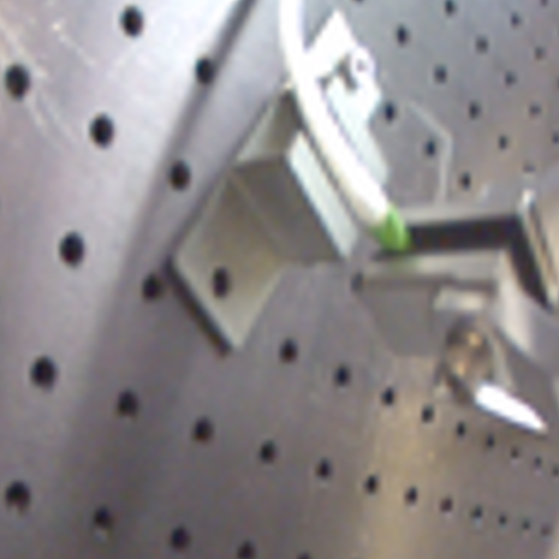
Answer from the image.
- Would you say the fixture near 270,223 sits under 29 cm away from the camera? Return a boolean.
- true
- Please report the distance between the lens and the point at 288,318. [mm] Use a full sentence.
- In this image, the depth of the point at 288,318 is roughly 198 mm.
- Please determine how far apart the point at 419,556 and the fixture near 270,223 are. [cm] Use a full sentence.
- The direct distance between the point at 419,556 and the fixture near 270,223 works out to 13.1 cm.
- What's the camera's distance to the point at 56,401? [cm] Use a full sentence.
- The camera sees the point at 56,401 at a depth of 15.2 cm.
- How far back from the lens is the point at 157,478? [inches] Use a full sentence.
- The camera is separated from the point at 157,478 by 6.7 in.
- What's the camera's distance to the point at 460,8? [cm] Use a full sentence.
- The camera sees the point at 460,8 at a depth of 25.3 cm.
